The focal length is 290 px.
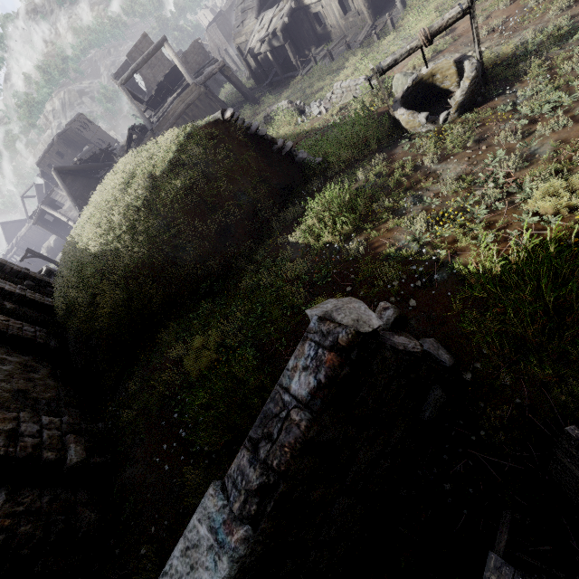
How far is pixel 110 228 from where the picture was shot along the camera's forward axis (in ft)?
24.6

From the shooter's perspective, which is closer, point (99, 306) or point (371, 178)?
point (371, 178)

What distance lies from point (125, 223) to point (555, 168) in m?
8.76

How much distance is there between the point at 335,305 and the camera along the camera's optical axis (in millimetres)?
2242

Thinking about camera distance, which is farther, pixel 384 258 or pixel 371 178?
pixel 371 178

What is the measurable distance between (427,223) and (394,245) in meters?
0.72

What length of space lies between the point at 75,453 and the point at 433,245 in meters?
6.94

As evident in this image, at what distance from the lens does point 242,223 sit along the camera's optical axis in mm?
7703

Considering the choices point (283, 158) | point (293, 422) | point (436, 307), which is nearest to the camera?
point (293, 422)

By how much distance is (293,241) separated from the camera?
7.01 meters

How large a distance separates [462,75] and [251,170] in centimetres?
584

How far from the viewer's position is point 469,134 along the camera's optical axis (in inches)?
251

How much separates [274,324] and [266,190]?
4181mm

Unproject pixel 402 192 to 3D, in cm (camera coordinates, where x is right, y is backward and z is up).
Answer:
(242, -622, 209)

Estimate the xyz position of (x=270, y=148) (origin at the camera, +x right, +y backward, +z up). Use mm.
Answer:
(-519, -8102, 3937)

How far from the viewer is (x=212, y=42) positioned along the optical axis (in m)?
51.5

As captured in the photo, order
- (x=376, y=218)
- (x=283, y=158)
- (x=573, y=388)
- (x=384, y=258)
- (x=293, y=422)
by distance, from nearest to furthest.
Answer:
(x=293, y=422)
(x=573, y=388)
(x=384, y=258)
(x=376, y=218)
(x=283, y=158)

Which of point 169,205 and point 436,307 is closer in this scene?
point 436,307

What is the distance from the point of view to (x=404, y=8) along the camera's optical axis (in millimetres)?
15328

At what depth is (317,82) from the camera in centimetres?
1611

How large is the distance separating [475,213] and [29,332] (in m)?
11.7

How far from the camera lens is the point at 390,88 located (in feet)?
34.1

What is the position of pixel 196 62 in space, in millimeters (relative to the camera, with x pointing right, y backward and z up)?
(-13423, -41906, 32805)
